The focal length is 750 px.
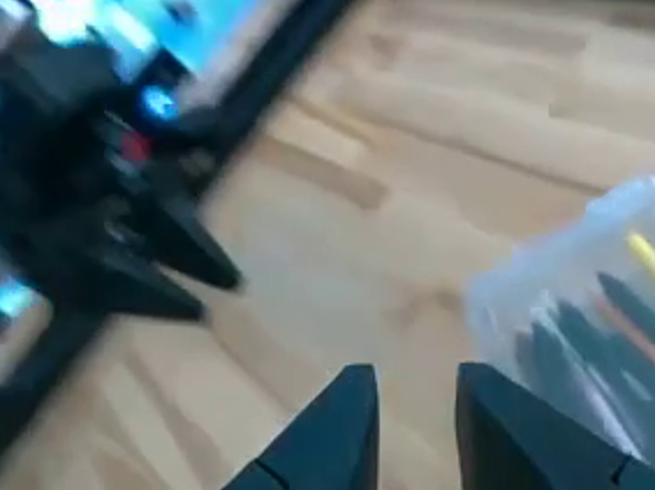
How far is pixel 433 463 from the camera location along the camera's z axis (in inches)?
15.84

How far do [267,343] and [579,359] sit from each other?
0.770 ft

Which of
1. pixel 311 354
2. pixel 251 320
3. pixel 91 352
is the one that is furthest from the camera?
pixel 91 352

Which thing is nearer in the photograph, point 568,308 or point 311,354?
point 568,308

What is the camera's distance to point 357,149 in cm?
59.8

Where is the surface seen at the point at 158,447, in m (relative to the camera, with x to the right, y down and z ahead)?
(-0.123, 0.149, 0.550)

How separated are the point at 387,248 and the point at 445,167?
7.0 cm

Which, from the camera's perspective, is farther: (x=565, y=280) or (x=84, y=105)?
(x=565, y=280)

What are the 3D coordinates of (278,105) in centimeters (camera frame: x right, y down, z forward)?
(-4.4, -12.9, 70.6)

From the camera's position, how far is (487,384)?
0.313ft

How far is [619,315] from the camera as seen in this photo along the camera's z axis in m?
0.382

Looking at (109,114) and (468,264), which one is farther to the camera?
(468,264)

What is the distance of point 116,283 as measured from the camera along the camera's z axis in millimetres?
353

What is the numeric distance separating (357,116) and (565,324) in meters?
0.286

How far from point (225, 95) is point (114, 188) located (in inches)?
14.95

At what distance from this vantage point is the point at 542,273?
0.426 metres

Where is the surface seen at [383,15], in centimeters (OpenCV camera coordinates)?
(5.1, -20.5, 68.0)

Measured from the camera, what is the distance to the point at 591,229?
1.384ft

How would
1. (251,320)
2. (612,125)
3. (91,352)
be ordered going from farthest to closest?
(91,352) > (251,320) > (612,125)

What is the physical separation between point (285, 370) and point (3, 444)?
12.81 inches

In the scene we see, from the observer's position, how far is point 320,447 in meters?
0.077

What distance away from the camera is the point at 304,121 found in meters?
0.666

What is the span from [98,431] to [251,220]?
0.211 meters
